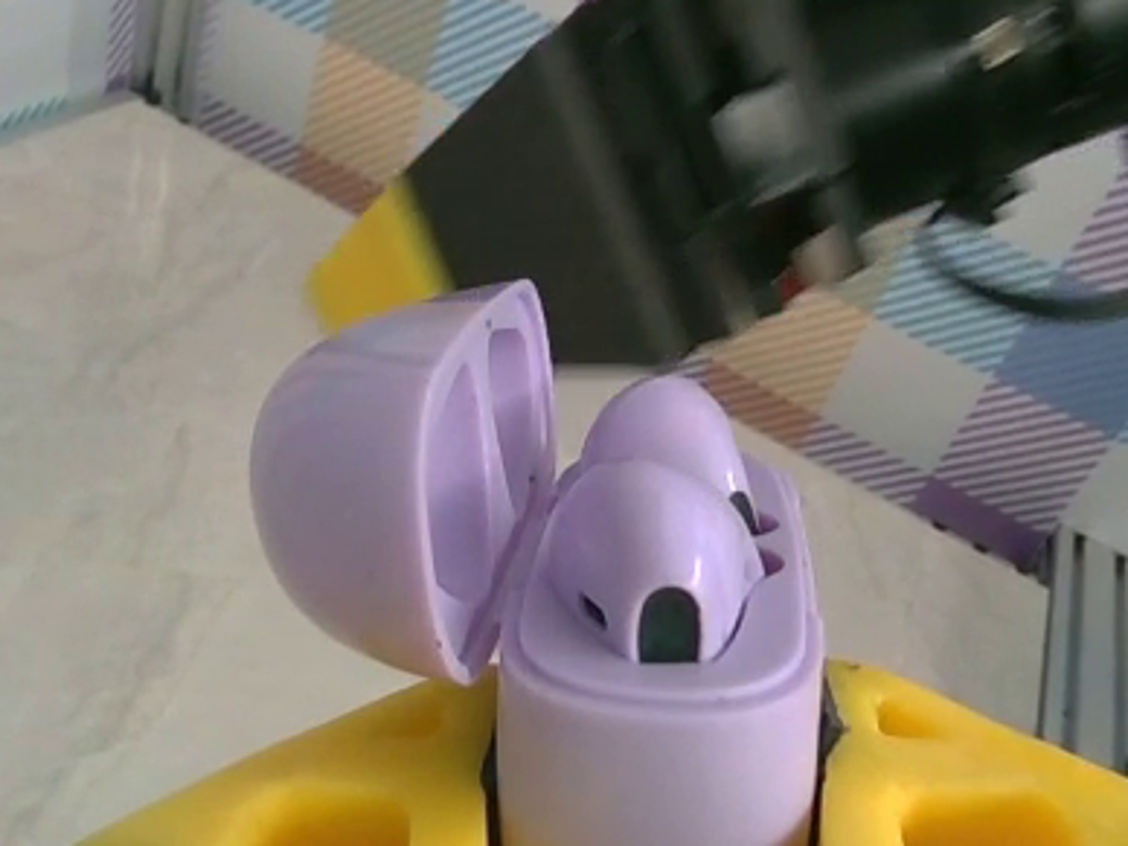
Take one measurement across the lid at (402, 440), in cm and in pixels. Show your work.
Actual size ≈ 2.5 cm
Edge pixels: (402, 312), (402, 670)
Size in the image = 670 - 312 = 358 px
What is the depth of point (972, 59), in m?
0.215
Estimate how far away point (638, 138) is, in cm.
19.7
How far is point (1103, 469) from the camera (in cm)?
75.0
